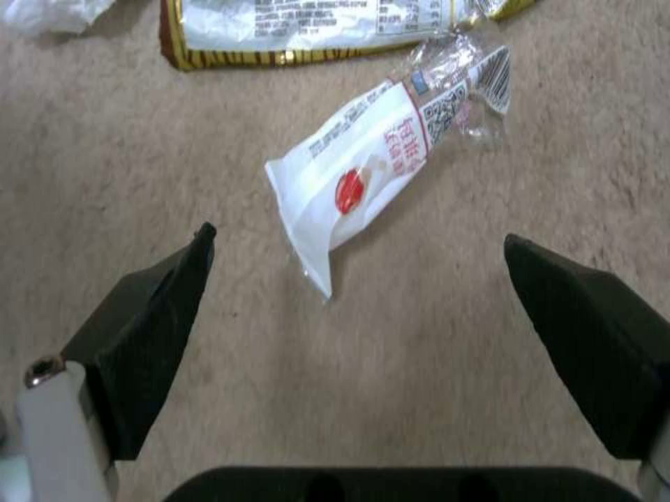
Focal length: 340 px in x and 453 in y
Input: Guess how far the small white packet at column 356, row 175 is from the lens.
Output: 131 millimetres
Input: Please report the distance between the lens and the point at column 87, row 35.
Output: 178 millimetres
Input: Report the depth value at the point at column 252, row 104.
Output: 165 millimetres
